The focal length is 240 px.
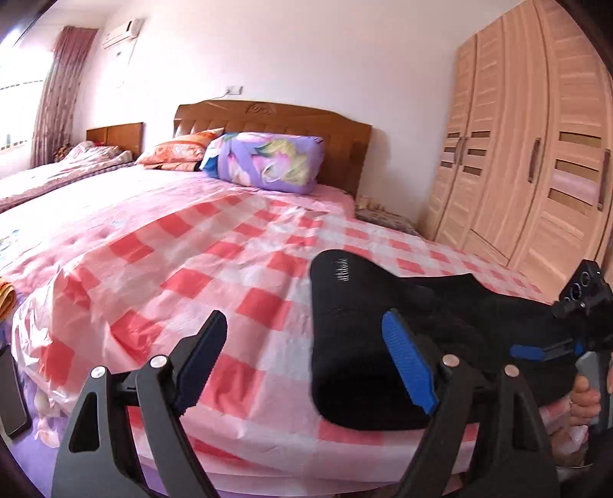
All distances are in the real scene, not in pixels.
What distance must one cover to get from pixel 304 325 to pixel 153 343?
0.17 metres

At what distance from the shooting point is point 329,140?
165.0 centimetres

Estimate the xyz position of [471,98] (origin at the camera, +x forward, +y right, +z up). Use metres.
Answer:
(1.076, 1.168, 1.080)

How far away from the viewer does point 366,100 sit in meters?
1.57

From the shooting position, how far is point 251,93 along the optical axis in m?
1.68

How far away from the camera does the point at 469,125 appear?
3.732ft

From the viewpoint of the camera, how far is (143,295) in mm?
239

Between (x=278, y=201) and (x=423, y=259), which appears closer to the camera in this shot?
(x=423, y=259)

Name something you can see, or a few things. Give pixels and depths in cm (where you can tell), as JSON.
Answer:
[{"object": "black pants", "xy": [367, 329]}, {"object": "checked bedspread", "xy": [199, 268], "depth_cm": 32.4}]

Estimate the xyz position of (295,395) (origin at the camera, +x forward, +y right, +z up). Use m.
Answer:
(0.187, -0.009, -0.129)

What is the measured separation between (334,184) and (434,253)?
1.31 meters

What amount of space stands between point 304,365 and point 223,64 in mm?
2409

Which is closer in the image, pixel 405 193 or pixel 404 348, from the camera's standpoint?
pixel 404 348

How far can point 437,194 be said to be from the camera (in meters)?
1.61

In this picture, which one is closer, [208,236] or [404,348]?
[404,348]

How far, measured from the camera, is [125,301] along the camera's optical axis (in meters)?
0.22

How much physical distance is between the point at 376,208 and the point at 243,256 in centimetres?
171.0

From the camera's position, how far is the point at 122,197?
751mm
